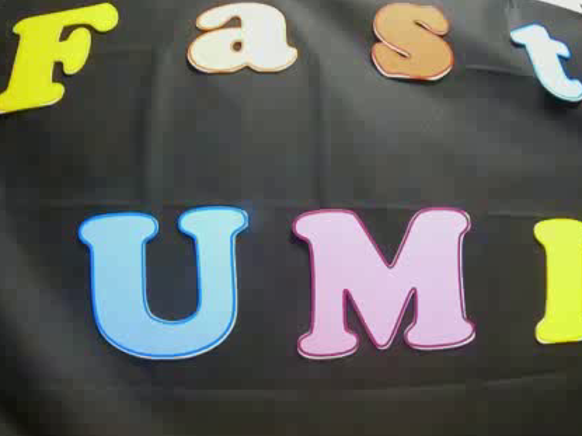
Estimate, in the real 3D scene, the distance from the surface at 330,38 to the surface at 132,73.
16.5 inches
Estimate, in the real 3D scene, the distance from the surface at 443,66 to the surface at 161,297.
31.9 inches
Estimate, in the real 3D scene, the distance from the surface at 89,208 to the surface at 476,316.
29.6 inches
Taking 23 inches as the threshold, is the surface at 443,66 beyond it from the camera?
yes
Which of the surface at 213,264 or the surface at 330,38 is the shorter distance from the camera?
the surface at 213,264
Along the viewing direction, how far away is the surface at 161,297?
29.4 inches
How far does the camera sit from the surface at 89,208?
30.4 inches
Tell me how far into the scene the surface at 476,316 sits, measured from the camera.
31.7 inches
